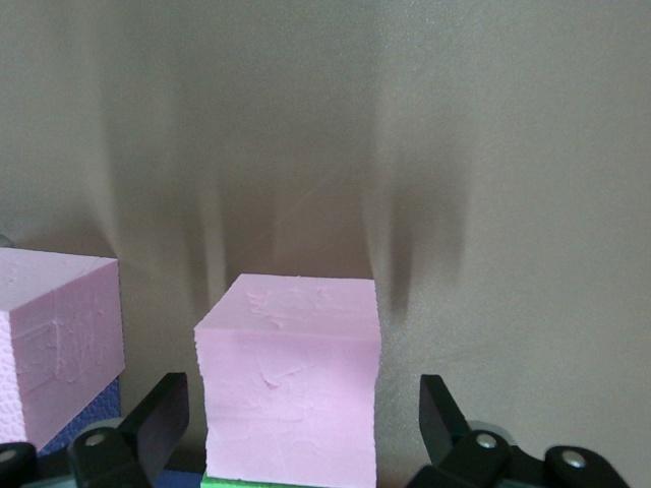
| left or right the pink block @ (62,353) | Left |
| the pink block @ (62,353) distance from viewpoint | 16 cm |
